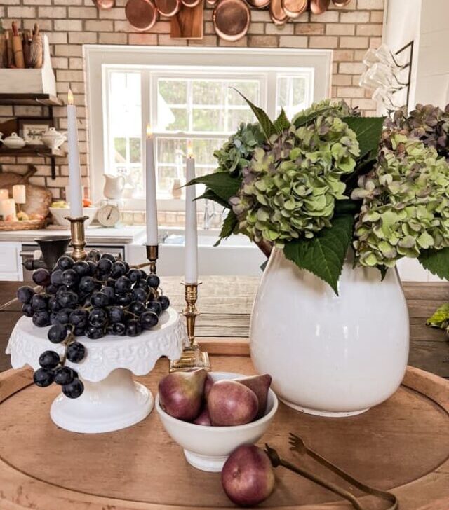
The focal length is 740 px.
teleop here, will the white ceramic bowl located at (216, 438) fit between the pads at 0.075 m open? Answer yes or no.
no

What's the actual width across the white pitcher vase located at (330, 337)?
0.218 m

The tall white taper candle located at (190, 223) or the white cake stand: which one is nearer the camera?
the white cake stand

